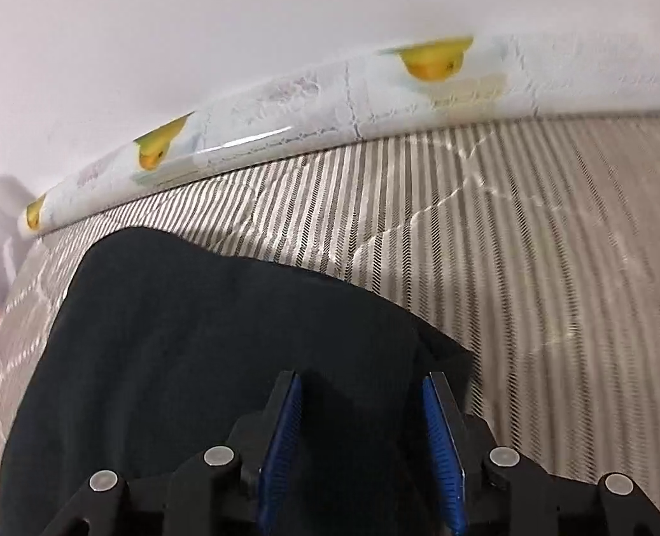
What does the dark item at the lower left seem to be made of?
Soft fabric
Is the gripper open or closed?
The gripper is open, with a clear gap between its two fingers.
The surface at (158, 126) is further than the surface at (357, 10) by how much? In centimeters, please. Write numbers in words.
ten centimetres
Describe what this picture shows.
A black gripper with blue inner pads is over a piece of dark cloth on a striped, quilted surface, with a pale roll printed with yellow shapes lying along the far edge.
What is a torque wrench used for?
It is used to tighten a bolt or nut to a set amount of turning force.
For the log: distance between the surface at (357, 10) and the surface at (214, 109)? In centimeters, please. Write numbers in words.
fifteen centimetres
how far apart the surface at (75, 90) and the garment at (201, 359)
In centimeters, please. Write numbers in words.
thirty-six centimetres
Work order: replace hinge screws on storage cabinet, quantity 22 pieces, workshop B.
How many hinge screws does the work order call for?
22 pieces
